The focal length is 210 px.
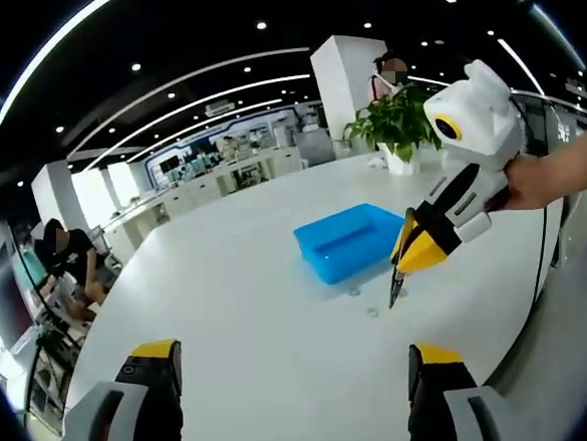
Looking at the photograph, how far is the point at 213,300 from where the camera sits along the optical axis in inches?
13.48

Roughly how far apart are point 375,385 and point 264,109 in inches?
237.55

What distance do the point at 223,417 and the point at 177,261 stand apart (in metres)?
0.474

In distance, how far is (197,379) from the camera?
196mm

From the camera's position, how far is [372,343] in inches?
7.81

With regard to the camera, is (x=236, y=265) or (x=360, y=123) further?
(x=360, y=123)

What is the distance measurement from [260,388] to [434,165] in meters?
0.981

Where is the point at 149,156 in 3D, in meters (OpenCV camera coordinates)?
(-3.997, -1.897, 4.731)

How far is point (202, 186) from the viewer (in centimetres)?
251.5

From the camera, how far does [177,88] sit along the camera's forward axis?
3.129 meters

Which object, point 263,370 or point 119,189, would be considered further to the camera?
point 119,189

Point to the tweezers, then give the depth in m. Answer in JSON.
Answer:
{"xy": [395, 287], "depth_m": 0.193}

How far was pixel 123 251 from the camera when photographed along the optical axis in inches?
90.46

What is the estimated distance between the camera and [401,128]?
0.526 meters

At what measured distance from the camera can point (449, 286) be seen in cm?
22.8

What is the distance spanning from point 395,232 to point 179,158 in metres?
5.601

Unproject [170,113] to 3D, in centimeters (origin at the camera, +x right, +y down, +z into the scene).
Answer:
(-277.9, -251.7, 378.9)

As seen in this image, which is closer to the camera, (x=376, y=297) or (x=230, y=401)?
(x=230, y=401)
